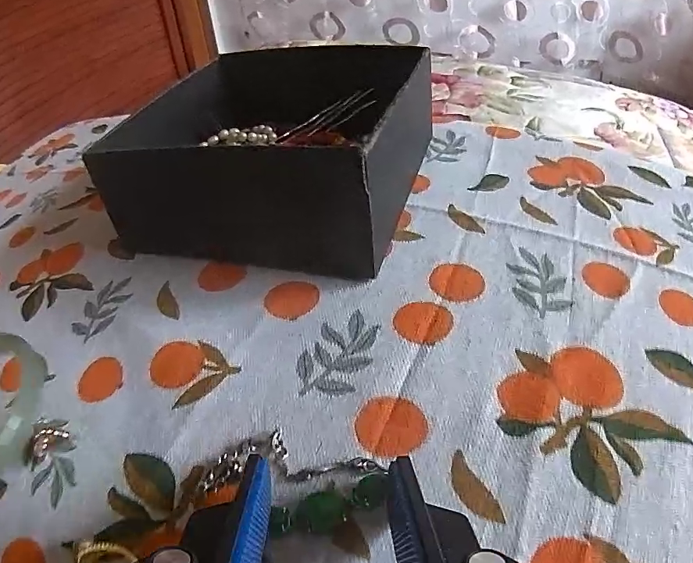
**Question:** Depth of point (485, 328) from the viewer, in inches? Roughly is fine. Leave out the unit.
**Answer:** 6

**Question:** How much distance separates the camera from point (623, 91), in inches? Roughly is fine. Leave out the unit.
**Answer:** 42

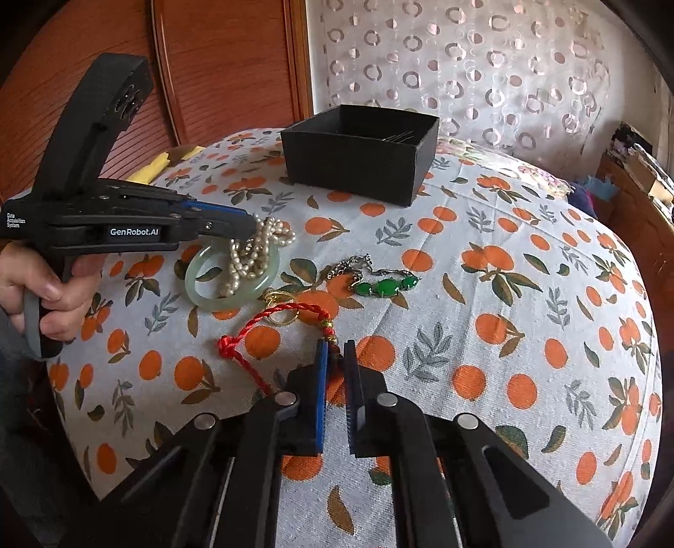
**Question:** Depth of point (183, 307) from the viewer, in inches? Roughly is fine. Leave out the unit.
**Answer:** 6

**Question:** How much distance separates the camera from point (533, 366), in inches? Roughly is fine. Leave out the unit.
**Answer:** 4

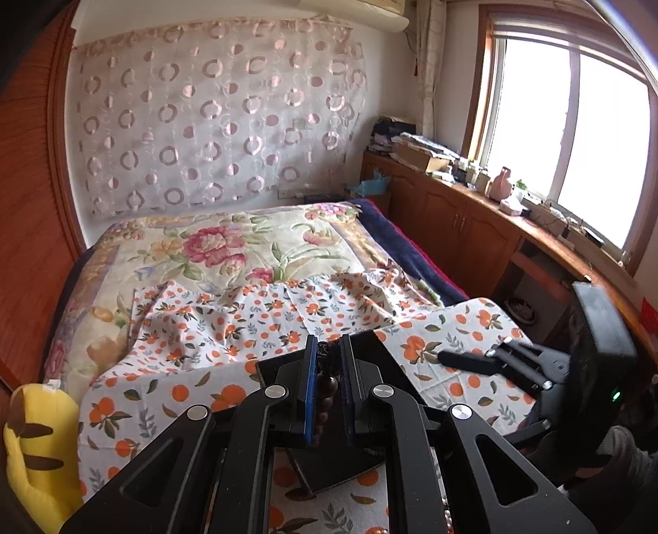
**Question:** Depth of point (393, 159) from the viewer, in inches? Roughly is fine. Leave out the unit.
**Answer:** 71

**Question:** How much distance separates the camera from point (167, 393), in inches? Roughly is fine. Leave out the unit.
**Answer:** 9

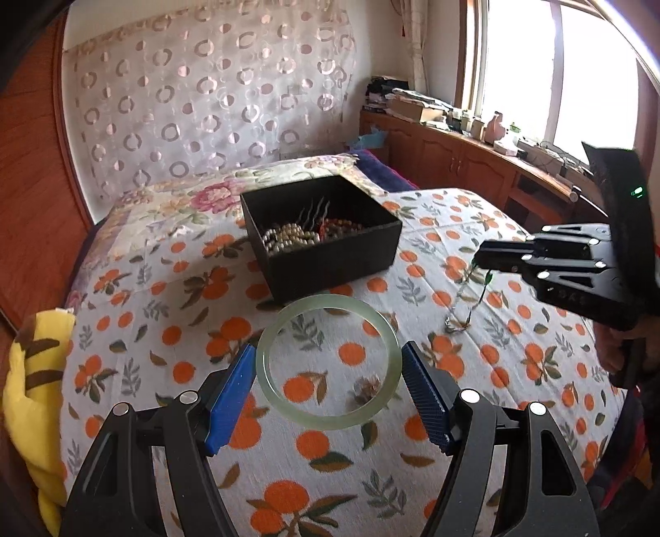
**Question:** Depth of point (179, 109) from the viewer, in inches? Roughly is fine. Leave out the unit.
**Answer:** 51

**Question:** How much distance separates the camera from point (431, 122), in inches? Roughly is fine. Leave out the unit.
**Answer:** 55

